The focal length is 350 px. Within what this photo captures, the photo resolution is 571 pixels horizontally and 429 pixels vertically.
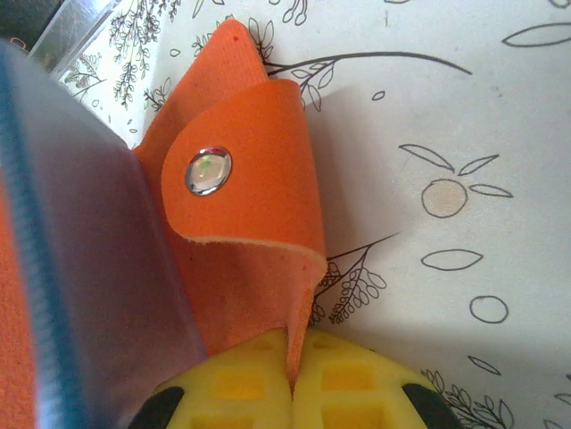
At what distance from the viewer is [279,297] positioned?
0.297ft

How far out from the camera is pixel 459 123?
65mm

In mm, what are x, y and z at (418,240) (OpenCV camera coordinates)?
(27, 6, 72)

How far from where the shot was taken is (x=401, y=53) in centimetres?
7.1

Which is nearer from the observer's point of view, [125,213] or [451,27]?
[451,27]

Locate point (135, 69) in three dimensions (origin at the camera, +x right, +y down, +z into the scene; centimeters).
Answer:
(-5.8, -5.5, 13.2)

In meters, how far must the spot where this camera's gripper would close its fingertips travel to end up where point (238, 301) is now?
0.02

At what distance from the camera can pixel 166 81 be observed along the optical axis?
120 millimetres

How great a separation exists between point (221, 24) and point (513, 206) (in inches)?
3.27

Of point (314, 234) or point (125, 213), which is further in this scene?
point (125, 213)

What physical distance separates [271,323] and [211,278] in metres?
0.02

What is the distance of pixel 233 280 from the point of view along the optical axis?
0.10 metres

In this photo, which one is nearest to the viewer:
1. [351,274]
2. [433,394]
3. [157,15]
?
[433,394]

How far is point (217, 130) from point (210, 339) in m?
0.07

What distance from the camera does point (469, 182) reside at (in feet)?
0.21

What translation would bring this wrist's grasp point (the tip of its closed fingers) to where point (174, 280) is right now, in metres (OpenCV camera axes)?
(-0.038, -0.015, 0.018)

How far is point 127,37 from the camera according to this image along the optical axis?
5.23 inches

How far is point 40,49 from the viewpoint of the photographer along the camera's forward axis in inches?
6.05

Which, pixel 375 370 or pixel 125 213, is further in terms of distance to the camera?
pixel 125 213

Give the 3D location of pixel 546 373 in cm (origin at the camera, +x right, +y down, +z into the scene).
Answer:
(4.6, 2.8, 6.1)

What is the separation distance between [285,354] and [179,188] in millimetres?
42

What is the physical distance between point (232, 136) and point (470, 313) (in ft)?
0.19

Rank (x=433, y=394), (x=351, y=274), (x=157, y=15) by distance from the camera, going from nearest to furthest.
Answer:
1. (x=433, y=394)
2. (x=351, y=274)
3. (x=157, y=15)

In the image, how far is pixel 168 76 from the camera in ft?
0.39

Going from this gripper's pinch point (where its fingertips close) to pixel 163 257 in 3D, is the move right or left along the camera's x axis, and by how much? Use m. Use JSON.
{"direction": "left", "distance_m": 0.041}

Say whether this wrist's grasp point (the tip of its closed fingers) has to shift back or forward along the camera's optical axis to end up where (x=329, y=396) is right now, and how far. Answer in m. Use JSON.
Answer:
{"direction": "back", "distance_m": 0.034}

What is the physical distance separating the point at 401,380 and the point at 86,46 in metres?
0.18
